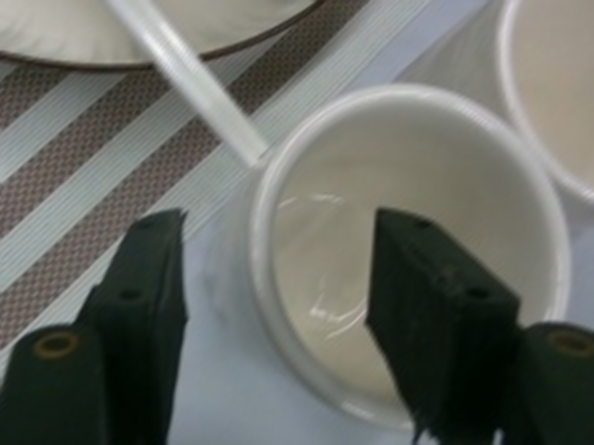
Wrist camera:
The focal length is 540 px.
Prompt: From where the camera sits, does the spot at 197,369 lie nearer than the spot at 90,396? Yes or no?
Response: No.

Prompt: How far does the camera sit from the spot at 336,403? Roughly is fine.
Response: 95 mm.

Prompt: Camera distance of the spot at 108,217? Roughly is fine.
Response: 151 mm.

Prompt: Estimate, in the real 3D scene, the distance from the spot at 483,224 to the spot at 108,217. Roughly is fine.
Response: 99 mm.

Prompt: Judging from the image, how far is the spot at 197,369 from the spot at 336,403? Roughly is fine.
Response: 70 mm.

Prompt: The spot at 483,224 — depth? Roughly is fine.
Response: 123 mm.

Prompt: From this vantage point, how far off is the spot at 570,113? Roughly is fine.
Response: 164 mm.

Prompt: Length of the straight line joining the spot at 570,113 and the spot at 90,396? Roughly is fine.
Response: 155 mm.

